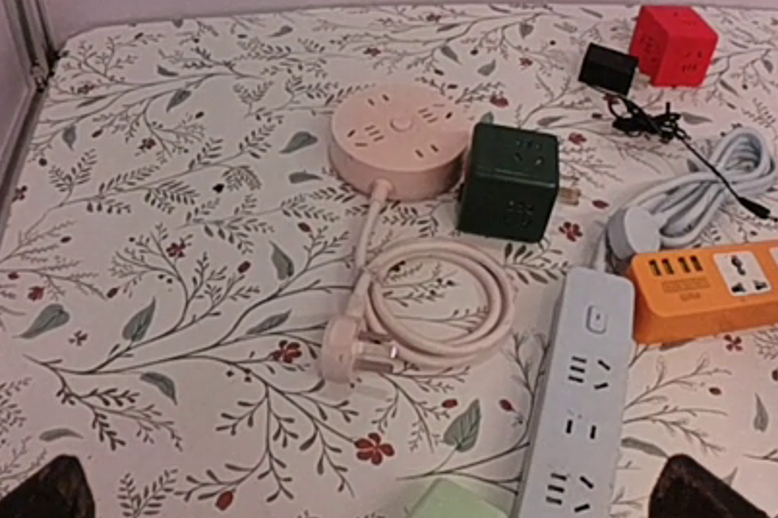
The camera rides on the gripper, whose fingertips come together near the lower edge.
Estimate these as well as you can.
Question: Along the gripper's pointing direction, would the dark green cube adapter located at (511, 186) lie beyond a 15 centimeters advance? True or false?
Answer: true

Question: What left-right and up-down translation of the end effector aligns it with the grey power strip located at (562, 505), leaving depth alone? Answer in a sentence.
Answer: Getting the TCP in line with the grey power strip located at (562, 505) takes 8.8 centimeters right and 16.9 centimeters down.

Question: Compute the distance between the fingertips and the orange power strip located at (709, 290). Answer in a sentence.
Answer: Measured at the fingertips, my distance to the orange power strip located at (709, 290) is 34.0 centimeters.

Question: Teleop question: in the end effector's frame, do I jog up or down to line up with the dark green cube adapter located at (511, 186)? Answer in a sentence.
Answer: In gripper coordinates, the vertical direction toward the dark green cube adapter located at (511, 186) is down.

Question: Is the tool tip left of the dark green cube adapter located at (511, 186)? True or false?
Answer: true

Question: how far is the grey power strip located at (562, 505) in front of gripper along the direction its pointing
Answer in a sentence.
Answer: Along the gripper's pointing direction, the grey power strip located at (562, 505) lies ahead of the fingertips by 11.7 centimeters.

